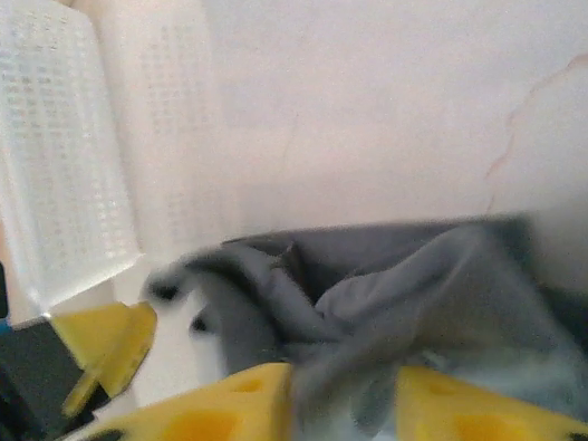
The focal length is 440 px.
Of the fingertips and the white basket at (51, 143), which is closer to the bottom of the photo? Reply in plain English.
The fingertips are nearer the bottom of the photo than the white basket at (51, 143).
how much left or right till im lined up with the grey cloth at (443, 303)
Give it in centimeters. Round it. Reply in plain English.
The off-center distance of the grey cloth at (443, 303) from the gripper centerline is 3 centimeters right.
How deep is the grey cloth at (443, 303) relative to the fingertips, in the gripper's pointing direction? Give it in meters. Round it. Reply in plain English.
Depth-wise, along the approach, the grey cloth at (443, 303) lies in front of the fingers by 0.04 meters.
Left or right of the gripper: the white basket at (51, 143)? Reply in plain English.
To center on the white basket at (51, 143), the arm must translate left.
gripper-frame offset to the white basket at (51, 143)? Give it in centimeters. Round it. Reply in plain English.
In the end effector's own frame, reaching the white basket at (51, 143) takes a move of 28 centimeters left, 4 centimeters down and 34 centimeters forward.
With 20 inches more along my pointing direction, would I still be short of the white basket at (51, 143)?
nope
